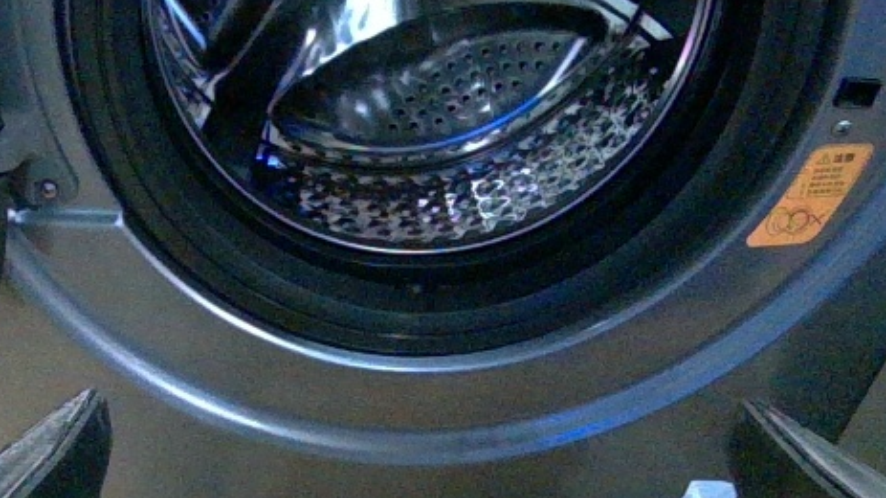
Query: Horizontally in the frame, is the hand to the right or left of the washing machine @ (x=567, y=217)?
Result: left
Query: As seen in the frame, on which horizontal side of the orange sticker are the fingertips?
Result: left
Query: With a forward move of 200 millimeters, do the fingertips end up beyond where they'd be level with the orange sticker? (yes/no)
Result: No
